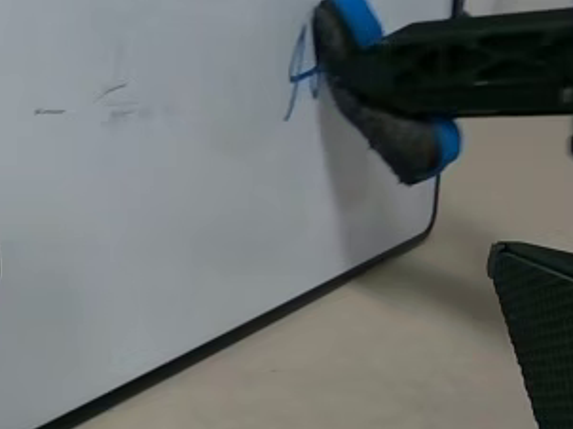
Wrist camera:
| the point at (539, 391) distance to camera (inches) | 3.9 |
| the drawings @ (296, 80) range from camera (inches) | 9.2 |
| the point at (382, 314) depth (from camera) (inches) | 10.9 |
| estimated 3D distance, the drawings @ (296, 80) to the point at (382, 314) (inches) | 3.7 |
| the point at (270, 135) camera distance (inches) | 8.9 |
